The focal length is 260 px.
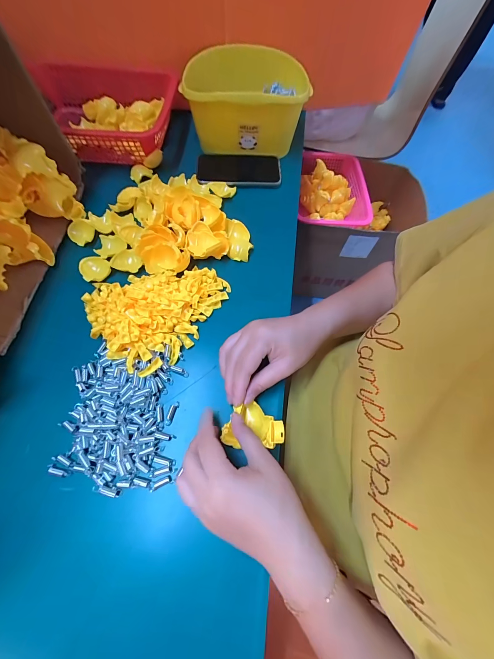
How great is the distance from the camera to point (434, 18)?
87.1 cm

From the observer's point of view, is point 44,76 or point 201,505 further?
point 44,76

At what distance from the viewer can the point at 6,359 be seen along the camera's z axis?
318 mm

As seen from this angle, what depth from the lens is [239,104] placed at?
396 millimetres

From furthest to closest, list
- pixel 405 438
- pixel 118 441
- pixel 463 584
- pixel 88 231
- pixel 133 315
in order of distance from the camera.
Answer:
pixel 88 231 → pixel 133 315 → pixel 118 441 → pixel 405 438 → pixel 463 584

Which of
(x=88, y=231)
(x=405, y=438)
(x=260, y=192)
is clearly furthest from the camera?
(x=260, y=192)

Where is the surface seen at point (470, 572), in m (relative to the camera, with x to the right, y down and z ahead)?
(0.129, 0.140, 0.149)

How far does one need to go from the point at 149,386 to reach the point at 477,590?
0.30 meters

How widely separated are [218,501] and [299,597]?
0.10 m

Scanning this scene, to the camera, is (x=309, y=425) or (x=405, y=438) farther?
(x=309, y=425)

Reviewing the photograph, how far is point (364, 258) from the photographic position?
0.94 metres

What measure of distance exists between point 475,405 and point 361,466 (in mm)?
101

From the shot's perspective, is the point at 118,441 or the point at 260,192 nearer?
the point at 118,441

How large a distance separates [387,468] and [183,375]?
0.23 meters

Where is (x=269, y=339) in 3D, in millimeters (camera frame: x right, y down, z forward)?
(23, 11, 270)

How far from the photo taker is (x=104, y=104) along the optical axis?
19.95 inches

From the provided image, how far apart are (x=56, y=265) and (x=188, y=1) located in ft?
2.35

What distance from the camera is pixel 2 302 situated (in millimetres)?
339

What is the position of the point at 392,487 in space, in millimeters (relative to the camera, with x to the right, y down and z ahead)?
(110, 119, 195)

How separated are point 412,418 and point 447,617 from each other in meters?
0.11

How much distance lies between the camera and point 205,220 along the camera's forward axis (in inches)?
15.96

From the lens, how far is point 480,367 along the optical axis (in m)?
0.17

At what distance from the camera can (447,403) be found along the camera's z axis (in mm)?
185
